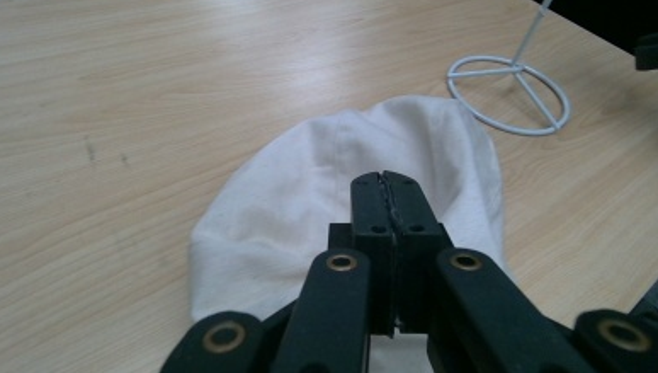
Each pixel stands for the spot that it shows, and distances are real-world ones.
(1) how far apart the spot at column 541, row 196 and the spot at column 354, row 75
Tell me briefly.
Solution: approx 217 millimetres
(2) I'd like the distance from the camera to the spot at column 354, row 75. Tell me briefly.
Solution: Roughly 393 millimetres.
(3) distance camera the spot at column 301, row 86
Tell me briefly.
Solution: About 372 millimetres.
(4) Work out how far the spot at column 22, row 353 is from the camera's viewpoint. Tell me briefly.
Solution: Estimated at 202 millimetres.
